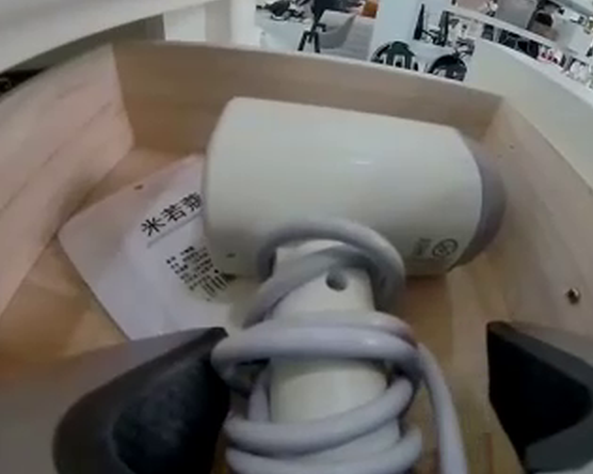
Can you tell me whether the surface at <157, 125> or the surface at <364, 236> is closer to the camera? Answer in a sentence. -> Looking at the surface at <157, 125> and the surface at <364, 236>, the camera sits closer to the surface at <364, 236>.
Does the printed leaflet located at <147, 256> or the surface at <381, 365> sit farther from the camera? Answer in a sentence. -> Of the printed leaflet located at <147, 256> and the surface at <381, 365>, the one sitting further away is the printed leaflet located at <147, 256>.
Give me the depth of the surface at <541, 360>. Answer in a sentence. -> Along the camera's viewing axis, the surface at <541, 360> is 2.7 inches out.
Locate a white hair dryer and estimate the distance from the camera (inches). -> <343, 204>, 3.7 inches
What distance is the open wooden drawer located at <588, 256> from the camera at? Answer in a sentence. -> Along the camera's viewing axis, the open wooden drawer located at <588, 256> is 3.1 inches out.
